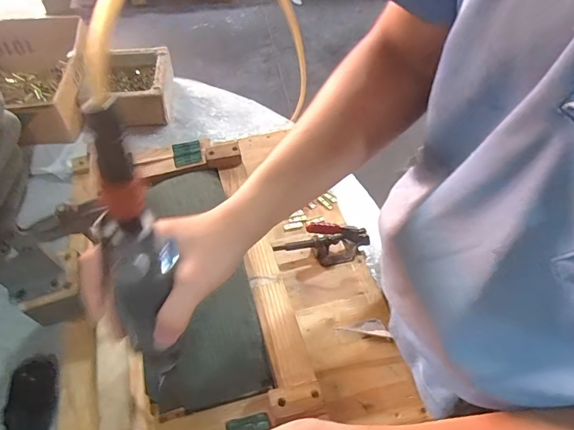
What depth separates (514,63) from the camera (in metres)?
0.238

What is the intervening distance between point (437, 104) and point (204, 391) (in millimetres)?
390

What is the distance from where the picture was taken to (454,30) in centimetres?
26.9

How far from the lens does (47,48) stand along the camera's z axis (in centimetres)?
90.4

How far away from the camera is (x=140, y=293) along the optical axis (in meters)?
0.306

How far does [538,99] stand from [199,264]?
0.241m

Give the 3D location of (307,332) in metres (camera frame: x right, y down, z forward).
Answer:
(0.027, 0.160, 0.565)

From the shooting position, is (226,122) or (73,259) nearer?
(73,259)

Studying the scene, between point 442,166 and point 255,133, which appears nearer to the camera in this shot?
point 442,166

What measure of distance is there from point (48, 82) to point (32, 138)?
21.7 centimetres

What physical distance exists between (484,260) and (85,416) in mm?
429

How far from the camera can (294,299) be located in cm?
59.3

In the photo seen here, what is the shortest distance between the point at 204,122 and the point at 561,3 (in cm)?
70.2

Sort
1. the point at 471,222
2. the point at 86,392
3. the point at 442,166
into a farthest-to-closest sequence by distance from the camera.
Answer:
the point at 86,392 → the point at 442,166 → the point at 471,222

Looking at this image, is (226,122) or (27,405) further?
(226,122)

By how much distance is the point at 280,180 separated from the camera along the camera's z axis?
359 millimetres

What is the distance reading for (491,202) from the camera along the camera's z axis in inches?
10.52

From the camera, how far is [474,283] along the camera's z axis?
0.967 feet

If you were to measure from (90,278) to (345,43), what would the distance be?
252.3 cm

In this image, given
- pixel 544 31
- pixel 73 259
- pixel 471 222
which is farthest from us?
pixel 73 259

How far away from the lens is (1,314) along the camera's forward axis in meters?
0.557

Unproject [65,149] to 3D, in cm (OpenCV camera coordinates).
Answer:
(-41.6, -12.3, 74.1)

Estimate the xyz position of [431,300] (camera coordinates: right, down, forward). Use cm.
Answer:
(11.5, 6.9, 34.0)
